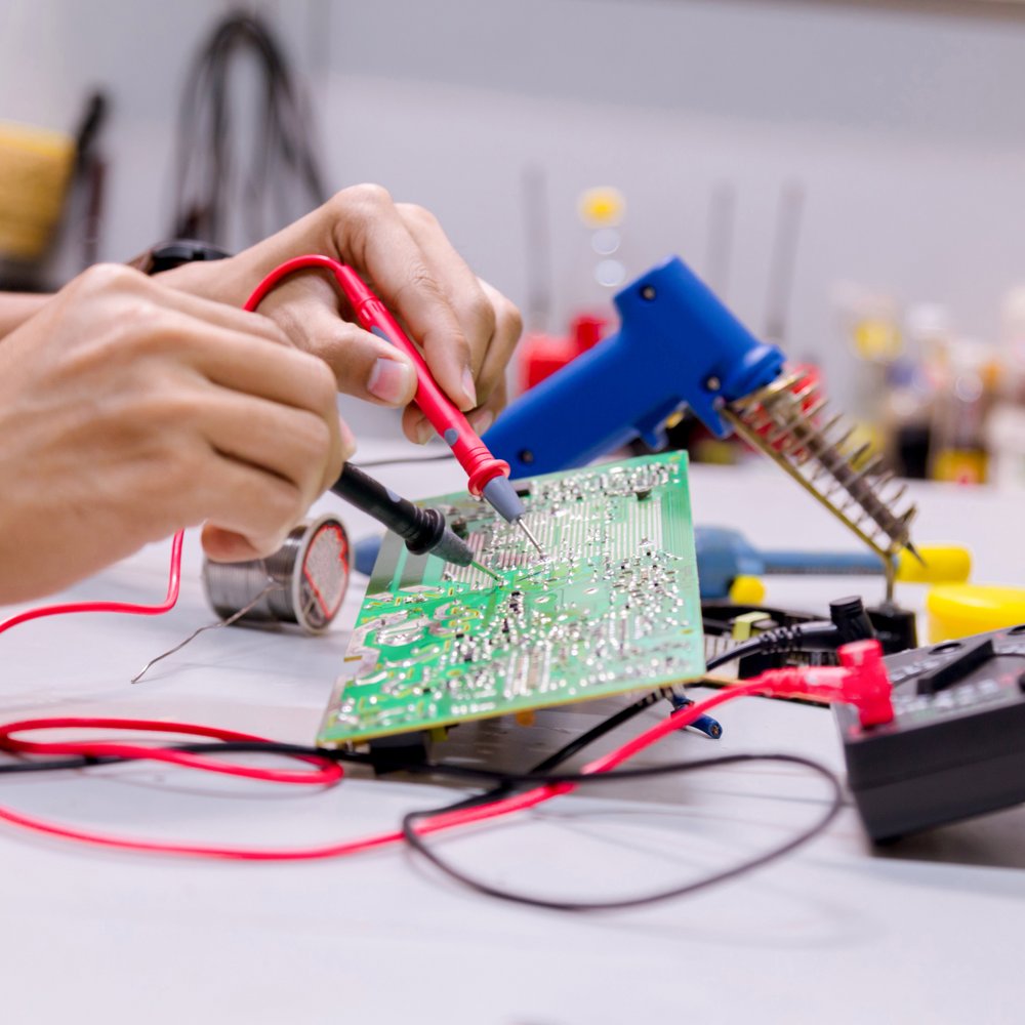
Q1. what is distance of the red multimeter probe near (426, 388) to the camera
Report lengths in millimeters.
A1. 661 mm

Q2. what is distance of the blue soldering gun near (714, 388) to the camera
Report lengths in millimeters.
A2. 764 mm

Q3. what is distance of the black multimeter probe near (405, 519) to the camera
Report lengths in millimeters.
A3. 628 mm

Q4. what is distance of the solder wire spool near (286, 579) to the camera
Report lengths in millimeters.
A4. 699 mm

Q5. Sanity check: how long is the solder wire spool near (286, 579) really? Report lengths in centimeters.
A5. 6.0 cm

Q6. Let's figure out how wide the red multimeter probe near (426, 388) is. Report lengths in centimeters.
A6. 1.0 cm

